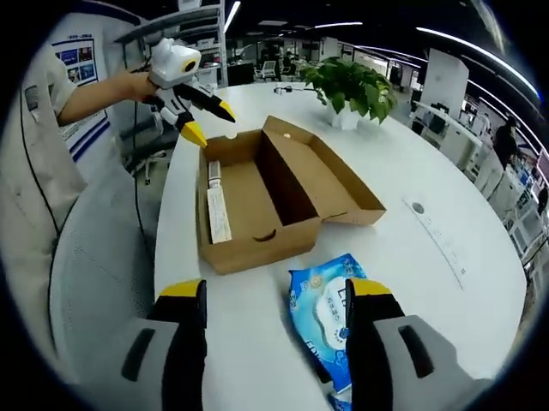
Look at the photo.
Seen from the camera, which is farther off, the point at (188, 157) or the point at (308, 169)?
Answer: the point at (188, 157)
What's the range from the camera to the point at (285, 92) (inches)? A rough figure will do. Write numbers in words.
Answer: forty-three inches
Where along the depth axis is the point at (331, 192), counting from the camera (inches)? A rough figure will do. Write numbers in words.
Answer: thirteen inches
